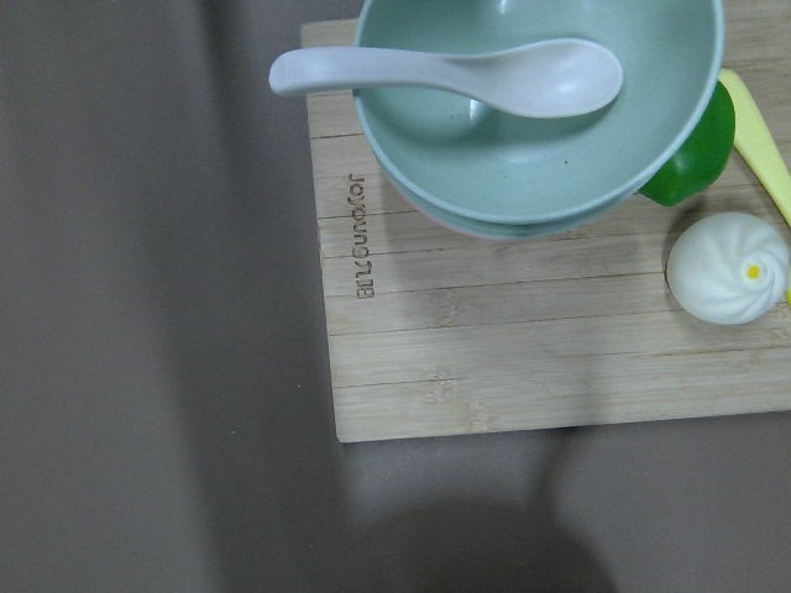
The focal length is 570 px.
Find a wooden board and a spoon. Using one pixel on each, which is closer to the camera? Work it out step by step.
Wooden board: pixel (476, 334), depth ≈ 32.7 cm
Spoon: pixel (556, 77), depth ≈ 24.8 cm
Depths: 24.8 < 32.7
Answer: spoon
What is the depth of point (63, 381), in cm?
35.2
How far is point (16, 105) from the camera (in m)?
0.339
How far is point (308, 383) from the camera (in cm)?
34.8
